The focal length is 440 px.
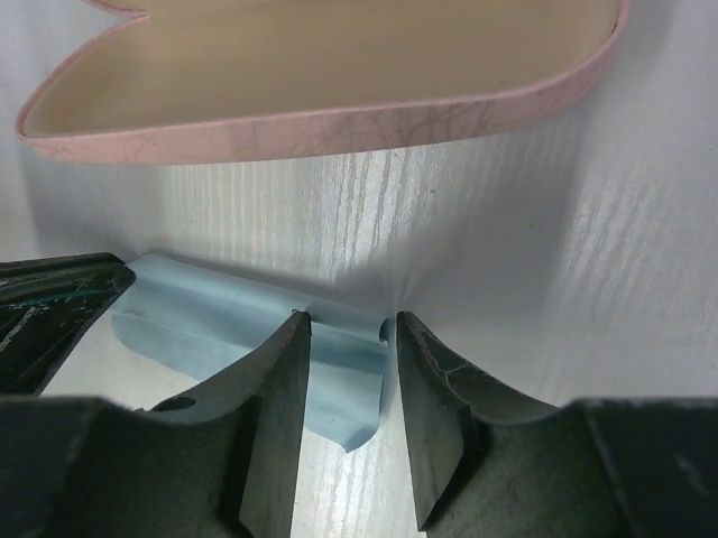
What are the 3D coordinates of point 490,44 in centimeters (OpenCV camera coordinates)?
(3.4, -5.9, 11.3)

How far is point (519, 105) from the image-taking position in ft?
0.246

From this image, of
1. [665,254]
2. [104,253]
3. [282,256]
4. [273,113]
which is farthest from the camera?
[104,253]

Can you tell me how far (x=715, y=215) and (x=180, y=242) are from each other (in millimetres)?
177

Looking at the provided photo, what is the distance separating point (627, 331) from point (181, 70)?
6.27 inches

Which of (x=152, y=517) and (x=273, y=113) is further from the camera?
(x=273, y=113)

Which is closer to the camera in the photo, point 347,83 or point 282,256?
point 347,83

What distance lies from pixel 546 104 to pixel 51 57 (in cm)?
19.2

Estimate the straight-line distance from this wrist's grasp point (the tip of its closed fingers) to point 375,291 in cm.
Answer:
1.2

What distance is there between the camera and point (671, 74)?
105 mm

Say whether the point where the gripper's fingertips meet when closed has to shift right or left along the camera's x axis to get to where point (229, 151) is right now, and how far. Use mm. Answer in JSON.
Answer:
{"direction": "left", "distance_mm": 28}

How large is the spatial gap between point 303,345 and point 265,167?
0.066m

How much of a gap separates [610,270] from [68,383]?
26.7cm

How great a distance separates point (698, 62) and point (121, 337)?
0.234 meters

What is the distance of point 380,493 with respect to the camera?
0.181 m

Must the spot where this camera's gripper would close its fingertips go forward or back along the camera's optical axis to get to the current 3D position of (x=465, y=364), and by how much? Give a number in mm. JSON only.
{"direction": "back", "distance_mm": 52}

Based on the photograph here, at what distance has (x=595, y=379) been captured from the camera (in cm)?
13.4

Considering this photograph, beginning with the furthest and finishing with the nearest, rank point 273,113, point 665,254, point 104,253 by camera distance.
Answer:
point 104,253, point 665,254, point 273,113

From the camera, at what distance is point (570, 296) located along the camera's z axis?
0.425 ft

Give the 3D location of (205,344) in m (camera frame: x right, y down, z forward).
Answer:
(-0.064, 0.031, 0.184)

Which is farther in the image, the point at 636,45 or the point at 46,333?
the point at 46,333

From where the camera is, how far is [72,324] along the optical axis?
0.580ft

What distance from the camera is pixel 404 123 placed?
0.271ft

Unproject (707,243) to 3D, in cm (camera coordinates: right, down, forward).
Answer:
(9.1, -0.7, 11.3)

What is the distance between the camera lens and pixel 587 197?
12.0 centimetres

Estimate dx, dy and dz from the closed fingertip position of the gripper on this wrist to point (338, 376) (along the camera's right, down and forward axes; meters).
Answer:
(-0.006, 0.023, 0.016)

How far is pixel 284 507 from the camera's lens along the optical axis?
0.098m
